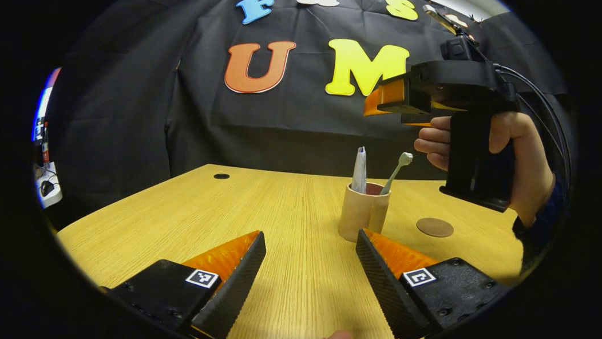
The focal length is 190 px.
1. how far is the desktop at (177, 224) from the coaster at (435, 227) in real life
50.7 cm.
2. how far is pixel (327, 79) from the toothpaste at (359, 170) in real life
51.4 cm.
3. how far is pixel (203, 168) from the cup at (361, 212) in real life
60.9 cm.
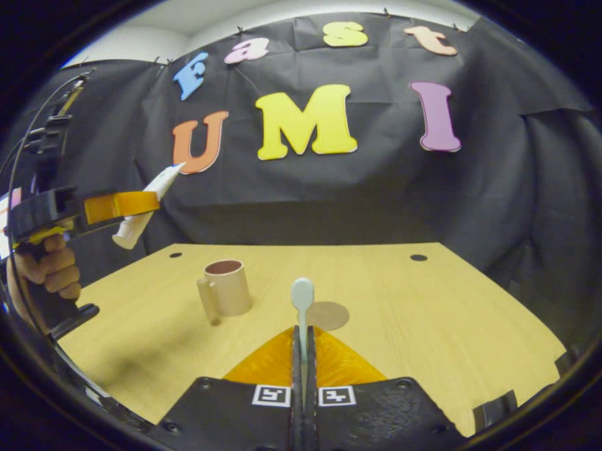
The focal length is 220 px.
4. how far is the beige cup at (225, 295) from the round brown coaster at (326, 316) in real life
19.6 cm.
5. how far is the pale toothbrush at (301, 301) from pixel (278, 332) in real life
25.1 cm.
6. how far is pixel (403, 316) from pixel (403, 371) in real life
14.1 cm.
